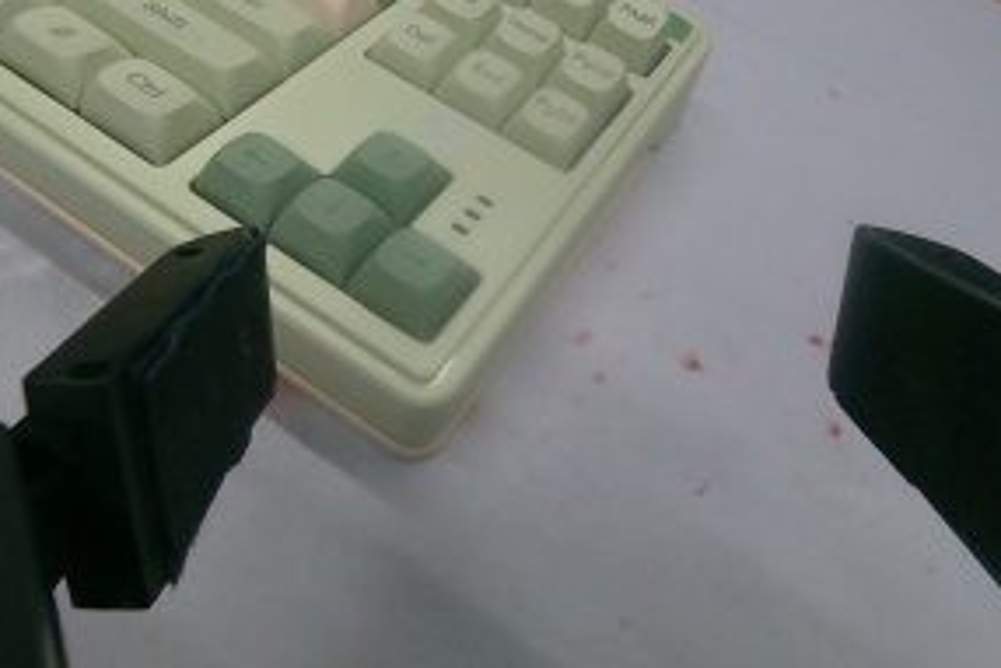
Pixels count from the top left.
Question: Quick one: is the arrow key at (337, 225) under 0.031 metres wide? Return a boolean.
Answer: true

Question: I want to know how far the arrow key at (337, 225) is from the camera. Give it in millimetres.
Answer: Roughly 142 millimetres.

